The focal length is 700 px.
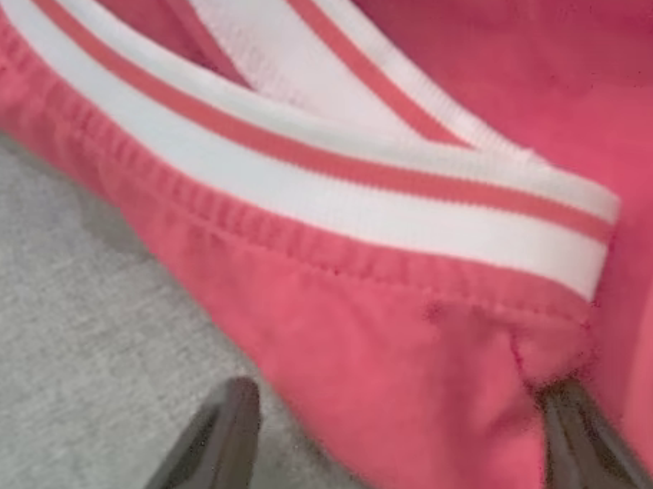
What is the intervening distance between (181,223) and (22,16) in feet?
0.148

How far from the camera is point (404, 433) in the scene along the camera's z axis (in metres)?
0.085

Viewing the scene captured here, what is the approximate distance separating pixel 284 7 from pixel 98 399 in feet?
0.227

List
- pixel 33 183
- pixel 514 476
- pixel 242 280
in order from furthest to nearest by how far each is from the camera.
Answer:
pixel 33 183 > pixel 242 280 > pixel 514 476

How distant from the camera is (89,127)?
0.393ft

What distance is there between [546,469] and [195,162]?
6.7 cm

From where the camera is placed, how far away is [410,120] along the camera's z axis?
0.364 feet

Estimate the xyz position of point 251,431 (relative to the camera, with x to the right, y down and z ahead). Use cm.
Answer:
(-1.0, 2.5, 9.2)

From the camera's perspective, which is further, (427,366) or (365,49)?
(365,49)

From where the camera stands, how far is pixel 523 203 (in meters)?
0.090

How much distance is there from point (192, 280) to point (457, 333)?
0.045 meters

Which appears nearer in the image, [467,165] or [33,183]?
[467,165]

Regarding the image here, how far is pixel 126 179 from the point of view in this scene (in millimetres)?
117

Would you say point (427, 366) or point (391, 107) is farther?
point (391, 107)

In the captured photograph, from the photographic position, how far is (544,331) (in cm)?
8.6

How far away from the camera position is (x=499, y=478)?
83 millimetres

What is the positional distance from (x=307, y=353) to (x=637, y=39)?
0.076 meters

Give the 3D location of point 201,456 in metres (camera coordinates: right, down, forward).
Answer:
(-0.016, 0.027, 0.087)

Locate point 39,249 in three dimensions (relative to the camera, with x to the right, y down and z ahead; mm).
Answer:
(-55, 1, 141)

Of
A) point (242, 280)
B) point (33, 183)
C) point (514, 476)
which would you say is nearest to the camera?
point (514, 476)

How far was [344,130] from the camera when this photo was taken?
9.8cm

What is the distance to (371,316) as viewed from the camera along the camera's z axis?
0.092 metres
